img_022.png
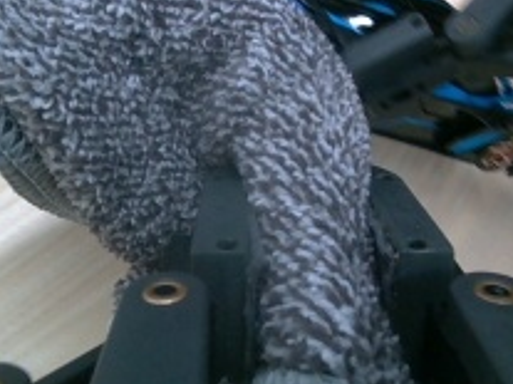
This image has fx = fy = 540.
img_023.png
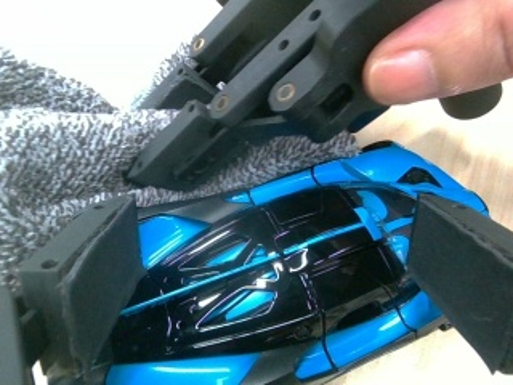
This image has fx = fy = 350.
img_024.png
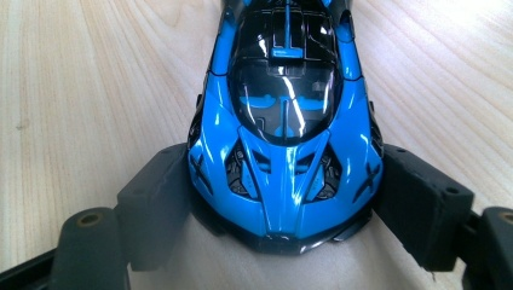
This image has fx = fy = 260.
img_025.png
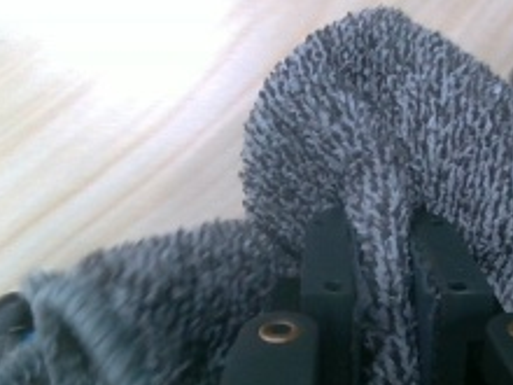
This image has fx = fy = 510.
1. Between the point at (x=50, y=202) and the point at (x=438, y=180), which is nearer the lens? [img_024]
The point at (x=438, y=180) is nearer.
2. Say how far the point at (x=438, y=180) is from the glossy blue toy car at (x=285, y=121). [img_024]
Close to 0.043 meters.
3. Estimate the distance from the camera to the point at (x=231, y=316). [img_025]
I'd estimate 0.101 meters.
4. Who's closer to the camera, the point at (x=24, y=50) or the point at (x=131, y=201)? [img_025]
The point at (x=131, y=201), by the look of it.
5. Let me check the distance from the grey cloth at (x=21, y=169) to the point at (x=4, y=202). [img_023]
It comes to 0.011 meters.
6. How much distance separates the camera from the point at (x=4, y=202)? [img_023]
0.095 meters from the camera.
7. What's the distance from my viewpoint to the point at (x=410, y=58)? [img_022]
The depth is 0.133 meters.
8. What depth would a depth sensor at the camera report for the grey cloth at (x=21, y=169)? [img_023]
It's 0.097 meters away.
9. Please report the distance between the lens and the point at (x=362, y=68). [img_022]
The depth is 0.136 meters.
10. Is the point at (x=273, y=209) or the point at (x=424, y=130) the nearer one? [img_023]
Should be the point at (x=273, y=209).
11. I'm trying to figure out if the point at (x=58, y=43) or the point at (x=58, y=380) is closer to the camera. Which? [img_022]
The nearer one is the point at (x=58, y=380).
